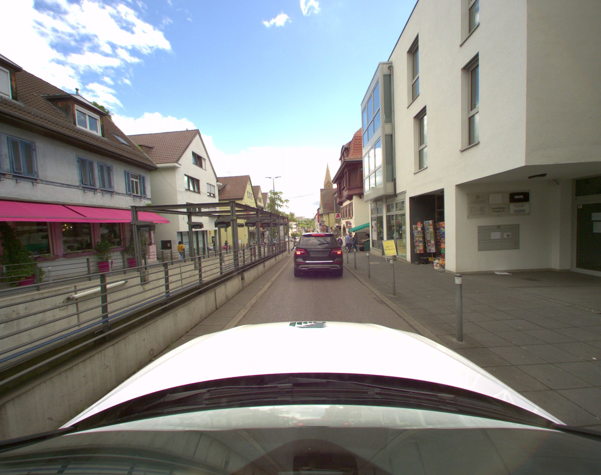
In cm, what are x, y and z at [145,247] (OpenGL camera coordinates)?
(-1175, -80, -1665)

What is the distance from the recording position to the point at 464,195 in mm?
7301

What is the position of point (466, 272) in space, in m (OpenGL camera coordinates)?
(5.33, -1.19, -7.43)

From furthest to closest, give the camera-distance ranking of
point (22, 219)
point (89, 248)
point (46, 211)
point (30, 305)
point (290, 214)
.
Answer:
point (290, 214)
point (89, 248)
point (46, 211)
point (22, 219)
point (30, 305)

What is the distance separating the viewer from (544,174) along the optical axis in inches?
235

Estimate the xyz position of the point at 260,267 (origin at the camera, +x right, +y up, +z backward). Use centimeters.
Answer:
(-176, -122, -890)

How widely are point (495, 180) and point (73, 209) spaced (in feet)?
58.5

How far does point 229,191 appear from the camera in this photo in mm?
41674

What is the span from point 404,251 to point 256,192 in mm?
45393

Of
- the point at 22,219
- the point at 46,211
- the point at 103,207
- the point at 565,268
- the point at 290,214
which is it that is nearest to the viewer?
the point at 565,268

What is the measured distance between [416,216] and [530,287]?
18.4 ft

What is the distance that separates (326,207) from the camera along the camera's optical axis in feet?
196

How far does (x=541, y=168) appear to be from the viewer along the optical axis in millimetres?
5332

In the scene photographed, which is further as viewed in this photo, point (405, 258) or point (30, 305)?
point (405, 258)

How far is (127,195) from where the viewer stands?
1496cm

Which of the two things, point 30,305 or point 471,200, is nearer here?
point 30,305

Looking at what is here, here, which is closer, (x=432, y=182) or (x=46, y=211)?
(x=432, y=182)

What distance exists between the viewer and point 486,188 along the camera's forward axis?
287 inches

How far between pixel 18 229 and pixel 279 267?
10.8m

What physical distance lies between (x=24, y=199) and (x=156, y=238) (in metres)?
11.1

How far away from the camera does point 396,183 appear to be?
11.9 m

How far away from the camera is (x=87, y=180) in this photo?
487 inches

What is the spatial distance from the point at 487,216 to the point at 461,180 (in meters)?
1.56
